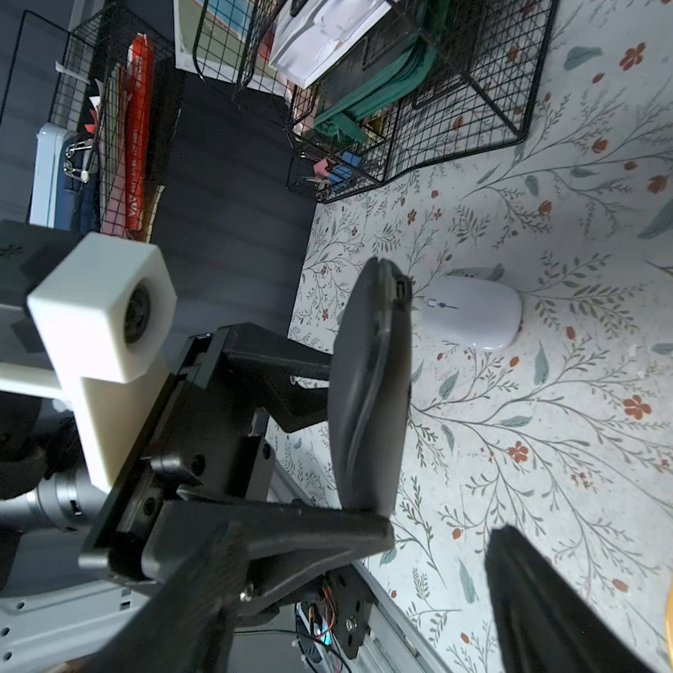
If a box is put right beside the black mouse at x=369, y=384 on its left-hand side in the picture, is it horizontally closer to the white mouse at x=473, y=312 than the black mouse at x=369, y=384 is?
No
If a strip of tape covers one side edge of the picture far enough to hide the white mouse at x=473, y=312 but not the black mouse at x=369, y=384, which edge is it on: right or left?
Right
